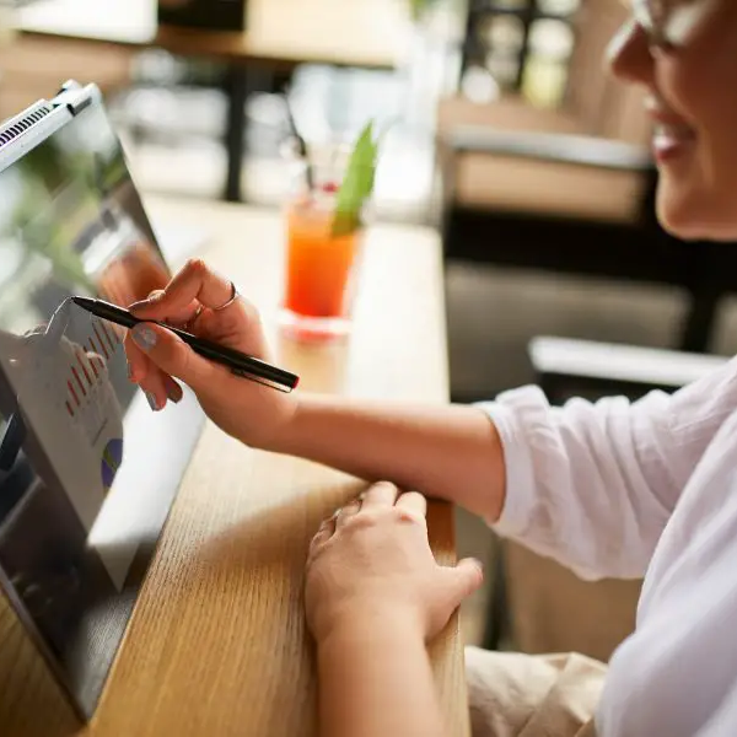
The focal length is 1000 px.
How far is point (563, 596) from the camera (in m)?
1.142
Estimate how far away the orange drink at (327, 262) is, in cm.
108.0
